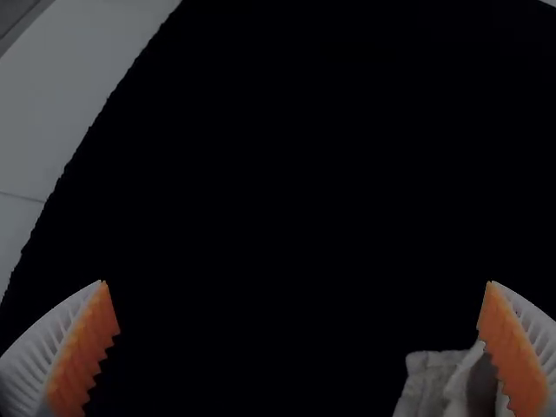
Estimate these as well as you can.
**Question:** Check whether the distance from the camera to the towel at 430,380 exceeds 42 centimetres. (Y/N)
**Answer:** N

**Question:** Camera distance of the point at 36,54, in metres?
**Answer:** It's about 0.411 metres away.

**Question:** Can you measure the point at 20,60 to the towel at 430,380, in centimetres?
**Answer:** Looks like 48.8 centimetres.

